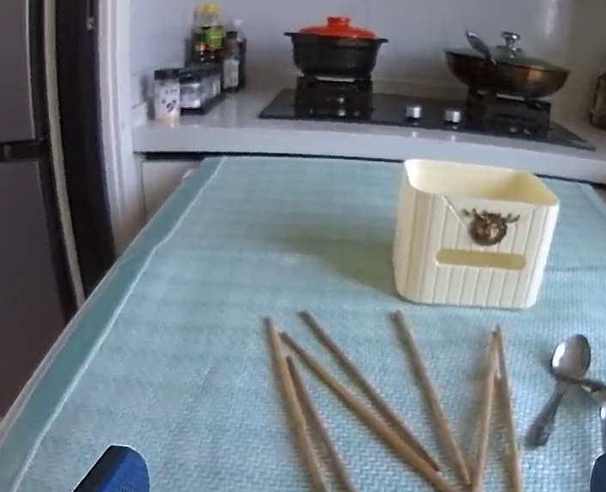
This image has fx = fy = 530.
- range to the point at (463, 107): 135 cm
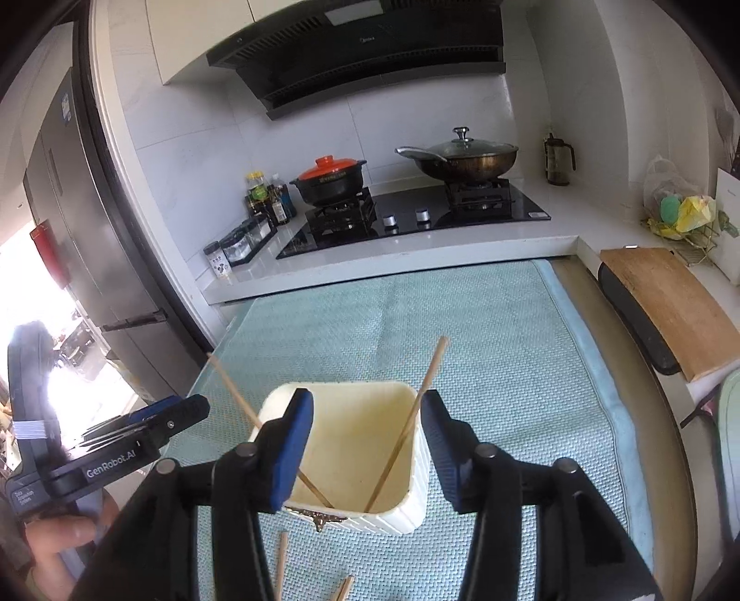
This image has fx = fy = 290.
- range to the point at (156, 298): 75 cm
